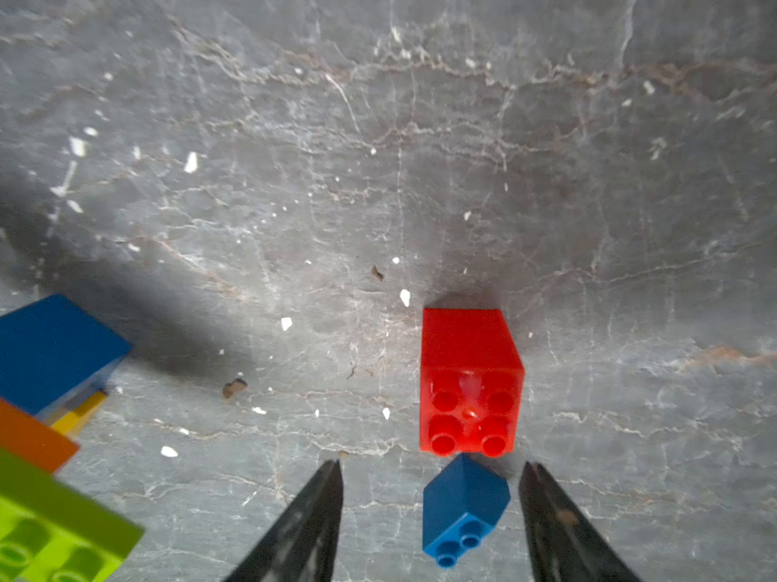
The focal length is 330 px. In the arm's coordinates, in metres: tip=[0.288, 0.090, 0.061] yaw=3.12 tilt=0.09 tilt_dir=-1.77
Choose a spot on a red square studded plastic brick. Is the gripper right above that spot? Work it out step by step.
Red square studded plastic brick: at (471, 362)
Going straight down, the gripper lands at: (437, 446)
Offset right in the picture: about 0.009 m
Offset up in the picture: about 0.025 m
Picture right, in the arm's axes = (cos(yaw), sin(yaw)) = (cos(3.12), sin(3.12)) = (-1.000, 0.022)
Picture up, in the arm's axes = (-sin(yaw), cos(yaw)) = (-0.022, -1.000)
Move = offset right * picture right + offset up * picture up = 0.009 * (-1.000, 0.022) + 0.025 * (-0.022, -1.000) = (-0.010, -0.025) m
Target = tip + move = (0.288, 0.090) + (-0.010, -0.025) = (0.278, 0.065) m
Distance to move = sqrt((-0.010)^2 + (-0.025)^2) = 0.027 m
Lined up (within 0.02 m)? 0.027 >= 0.02, so no
